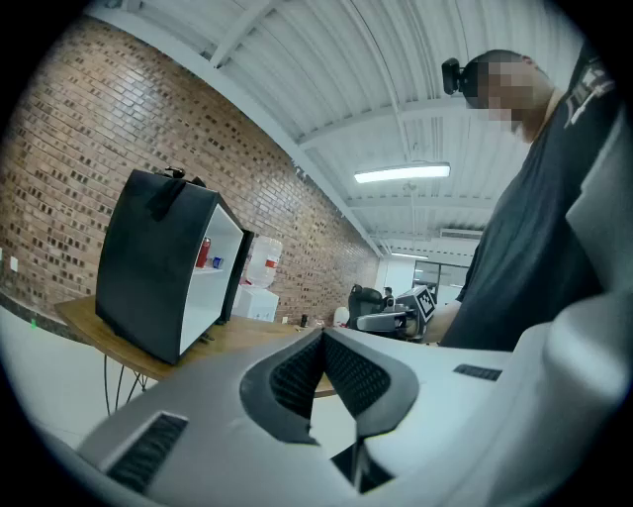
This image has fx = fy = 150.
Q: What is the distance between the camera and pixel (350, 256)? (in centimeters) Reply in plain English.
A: Estimated at 348 cm.
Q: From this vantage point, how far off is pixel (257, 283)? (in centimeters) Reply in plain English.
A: The camera is 123 cm from pixel (257, 283).
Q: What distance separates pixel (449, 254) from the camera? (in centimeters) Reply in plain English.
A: 390 cm or so.
